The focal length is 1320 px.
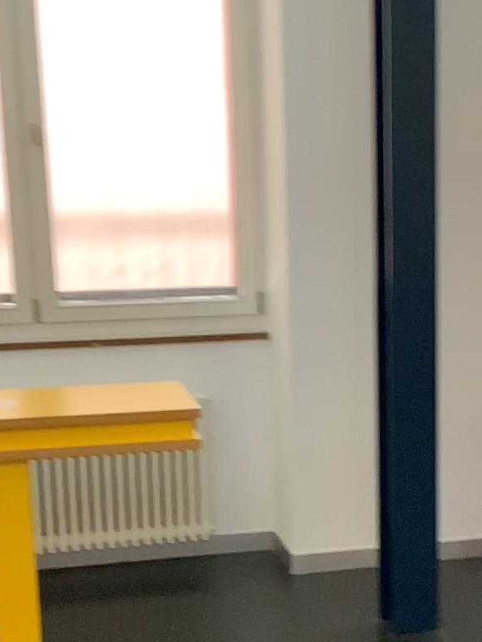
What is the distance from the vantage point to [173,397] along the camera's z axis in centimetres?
392

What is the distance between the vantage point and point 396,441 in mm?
4324

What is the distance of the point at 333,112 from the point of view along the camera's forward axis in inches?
194

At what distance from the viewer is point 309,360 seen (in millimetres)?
5001

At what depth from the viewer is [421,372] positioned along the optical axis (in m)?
4.27

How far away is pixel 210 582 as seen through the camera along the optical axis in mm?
4939

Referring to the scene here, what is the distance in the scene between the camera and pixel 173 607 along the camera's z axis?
468 cm

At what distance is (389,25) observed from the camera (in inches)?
166
